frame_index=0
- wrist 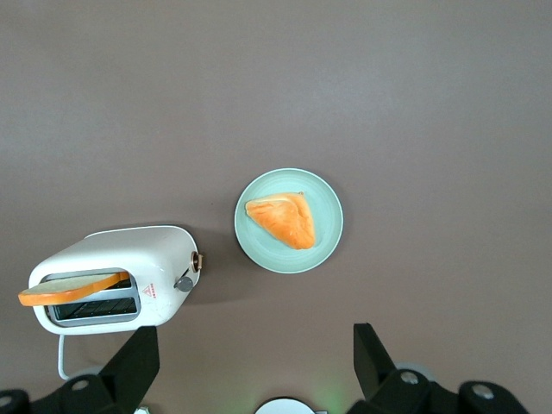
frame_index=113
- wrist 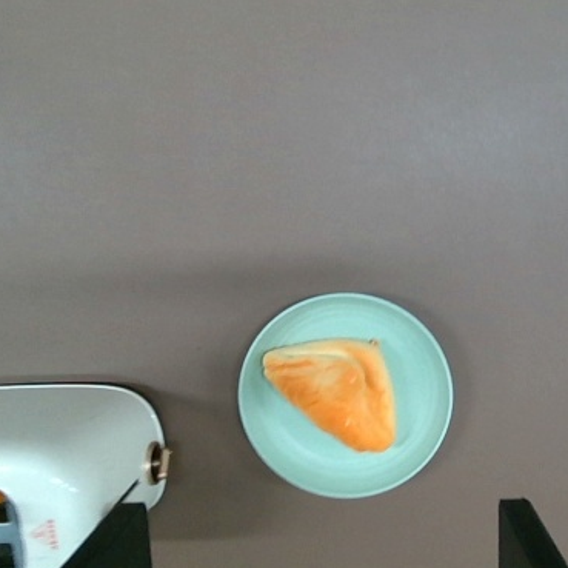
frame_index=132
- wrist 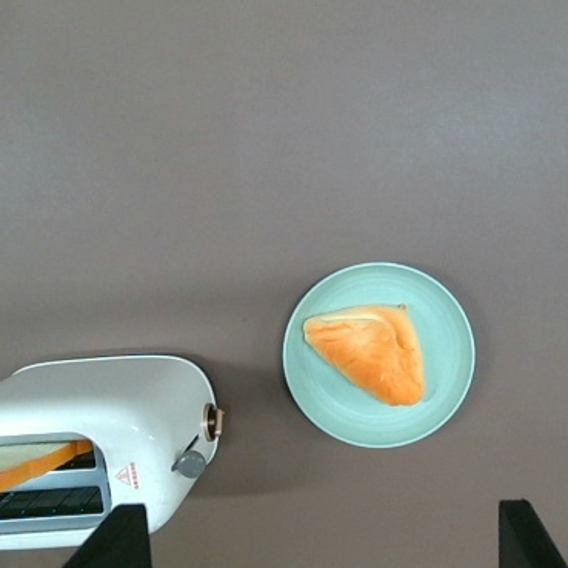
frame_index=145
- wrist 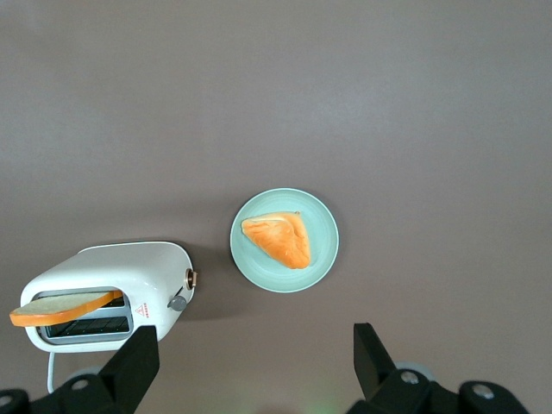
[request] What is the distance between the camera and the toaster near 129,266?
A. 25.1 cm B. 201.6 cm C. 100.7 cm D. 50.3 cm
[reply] D
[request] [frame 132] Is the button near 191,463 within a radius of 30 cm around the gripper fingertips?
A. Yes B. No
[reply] B
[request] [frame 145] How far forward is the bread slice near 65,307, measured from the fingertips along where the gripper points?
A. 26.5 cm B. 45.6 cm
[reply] A
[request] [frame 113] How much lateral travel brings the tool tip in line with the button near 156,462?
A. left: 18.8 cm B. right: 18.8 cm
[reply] A
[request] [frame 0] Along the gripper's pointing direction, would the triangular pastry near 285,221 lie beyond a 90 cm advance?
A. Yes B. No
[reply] B
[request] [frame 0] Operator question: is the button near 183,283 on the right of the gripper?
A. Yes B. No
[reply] B
